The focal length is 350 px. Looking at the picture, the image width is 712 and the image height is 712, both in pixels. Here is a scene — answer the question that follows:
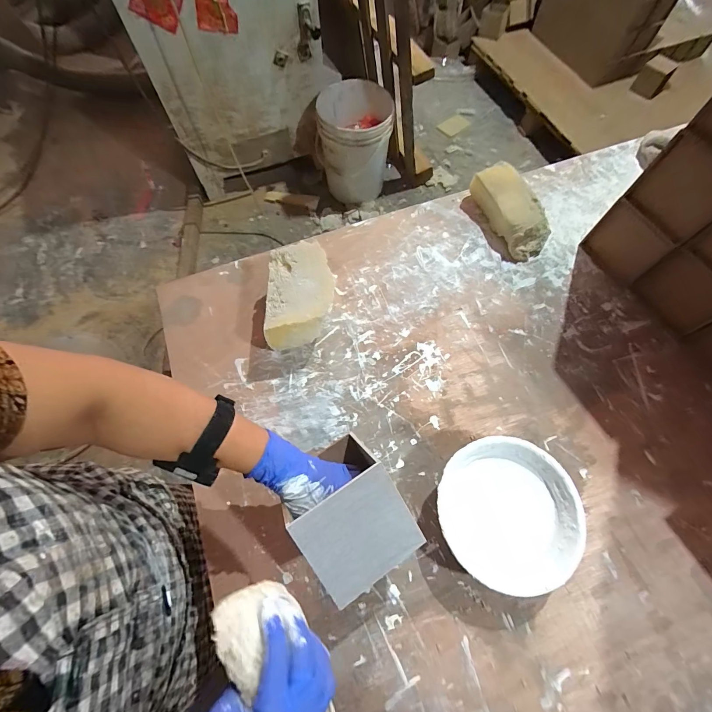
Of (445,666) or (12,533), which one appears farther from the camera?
(445,666)

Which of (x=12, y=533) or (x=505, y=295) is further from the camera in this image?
(x=505, y=295)

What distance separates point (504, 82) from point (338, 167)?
1.098 m

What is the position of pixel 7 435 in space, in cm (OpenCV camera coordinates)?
(-22.4, 5.1, 22.4)

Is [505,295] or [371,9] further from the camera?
[371,9]

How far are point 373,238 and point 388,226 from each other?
0.129 feet

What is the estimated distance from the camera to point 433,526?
0.464 metres

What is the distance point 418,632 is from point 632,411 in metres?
0.440

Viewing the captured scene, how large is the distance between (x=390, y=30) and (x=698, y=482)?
152.3cm

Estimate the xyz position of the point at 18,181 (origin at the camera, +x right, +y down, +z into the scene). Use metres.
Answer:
(-1.683, -0.873, 1.733)

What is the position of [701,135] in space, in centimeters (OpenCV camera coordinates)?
(42.8, -27.4, 43.1)

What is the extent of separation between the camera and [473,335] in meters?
0.576

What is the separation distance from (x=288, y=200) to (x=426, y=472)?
1487 mm

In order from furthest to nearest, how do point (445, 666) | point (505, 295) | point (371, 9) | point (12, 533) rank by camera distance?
1. point (371, 9)
2. point (505, 295)
3. point (445, 666)
4. point (12, 533)

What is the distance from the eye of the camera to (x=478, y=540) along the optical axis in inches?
16.57

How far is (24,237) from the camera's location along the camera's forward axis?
1606 mm

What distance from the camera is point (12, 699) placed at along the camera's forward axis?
152 mm

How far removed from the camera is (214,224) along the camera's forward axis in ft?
5.210

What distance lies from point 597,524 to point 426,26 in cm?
258.4

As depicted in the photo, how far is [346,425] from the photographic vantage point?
515mm

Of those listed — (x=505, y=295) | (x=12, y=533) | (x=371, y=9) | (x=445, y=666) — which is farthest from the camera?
(x=371, y=9)

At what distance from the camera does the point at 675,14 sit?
1.584 m

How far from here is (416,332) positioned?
1.882ft
